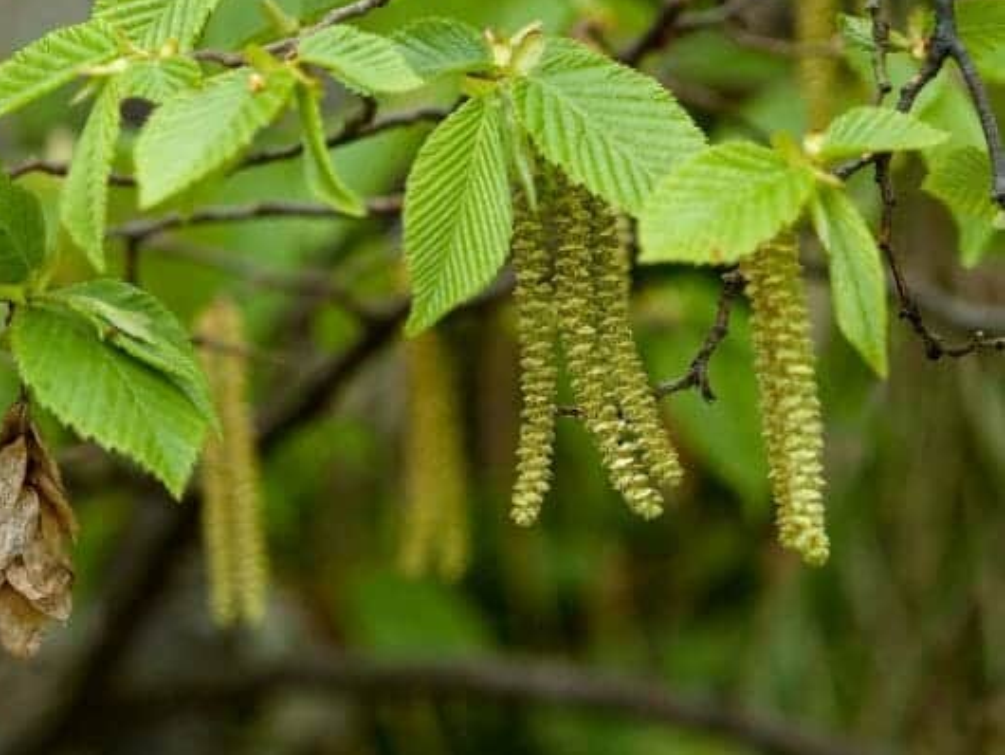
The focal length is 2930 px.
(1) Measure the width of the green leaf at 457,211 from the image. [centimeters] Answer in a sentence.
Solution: The width of the green leaf at 457,211 is 1.6 cm.
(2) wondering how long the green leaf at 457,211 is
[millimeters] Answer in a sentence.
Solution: In real life, the green leaf at 457,211 is about 34 mm long.
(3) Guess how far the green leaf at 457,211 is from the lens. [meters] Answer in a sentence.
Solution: Seen from the camera, the green leaf at 457,211 lies at a depth of 0.427 m.
